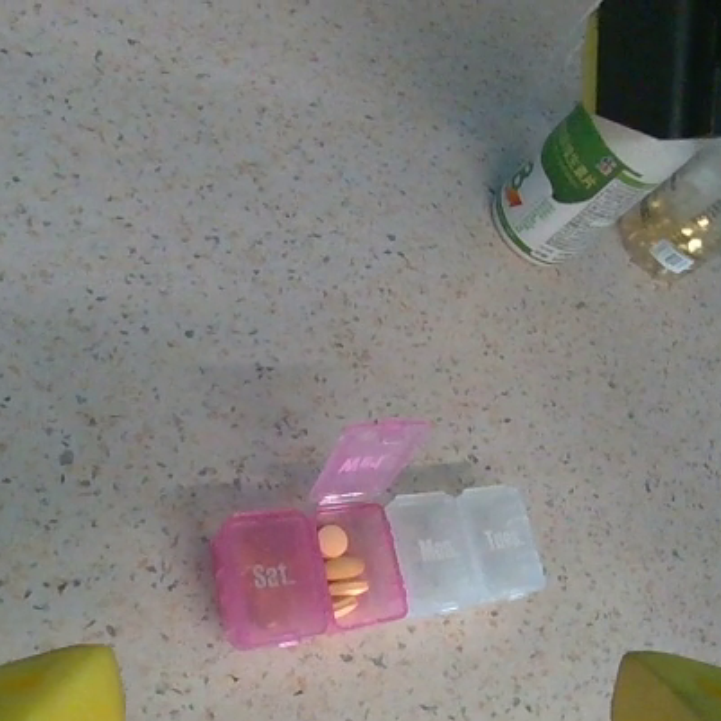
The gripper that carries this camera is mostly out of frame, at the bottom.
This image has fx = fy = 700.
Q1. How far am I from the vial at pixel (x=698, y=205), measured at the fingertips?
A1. 34.2 cm

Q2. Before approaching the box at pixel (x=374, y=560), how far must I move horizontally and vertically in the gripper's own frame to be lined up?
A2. Right 0.3 cm / down 6.5 cm

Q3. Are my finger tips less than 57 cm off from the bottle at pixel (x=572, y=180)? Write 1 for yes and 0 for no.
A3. 1

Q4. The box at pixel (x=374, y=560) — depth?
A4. 22.3 cm

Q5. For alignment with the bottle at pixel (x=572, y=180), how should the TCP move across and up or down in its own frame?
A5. Right 8.8 cm / up 3.2 cm

